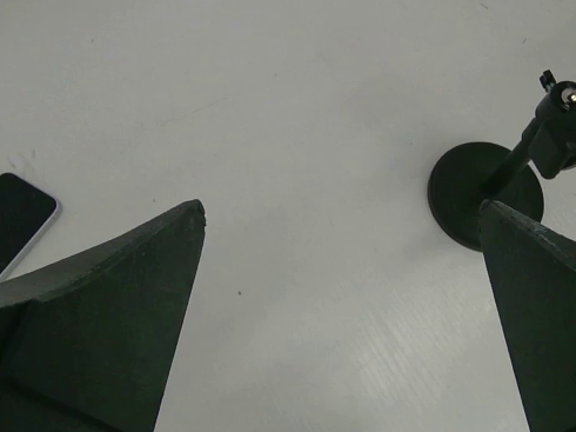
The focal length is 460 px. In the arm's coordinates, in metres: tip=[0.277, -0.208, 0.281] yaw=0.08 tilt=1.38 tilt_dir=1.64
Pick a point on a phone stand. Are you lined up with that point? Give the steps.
Phone stand: at (569, 127)
Where the gripper would land if lowered vertically: (324, 332)
Error right in the image ≈ 0.136 m
Error up in the image ≈ 0.087 m
Image right, in the arm's axes = (cos(yaw), sin(yaw)) = (cos(0.08), sin(0.08)) = (0.997, 0.080)
Image up, in the arm's axes = (-sin(yaw), cos(yaw)) = (-0.080, 0.997)
Move = error right × image right + error up × image up = 0.136 × (0.997, 0.080) + 0.087 × (-0.080, 0.997) = (0.129, 0.098) m
New position = tip + move = (0.277, -0.208) + (0.129, 0.098) = (0.406, -0.110) m
Length of the move = √(0.129² + 0.098²) = 0.162 m
Lined up (within 0.02 m)? 0.162 ≥ 0.02, so no
